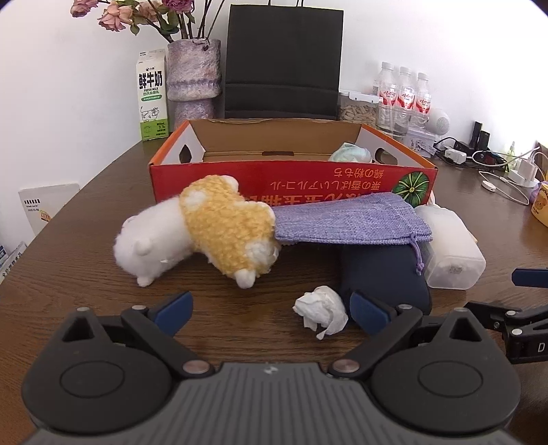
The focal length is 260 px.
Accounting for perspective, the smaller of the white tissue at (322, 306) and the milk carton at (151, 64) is the white tissue.
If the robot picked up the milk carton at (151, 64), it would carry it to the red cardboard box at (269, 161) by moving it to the right in the frame.
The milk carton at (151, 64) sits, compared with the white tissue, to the left in the photo.
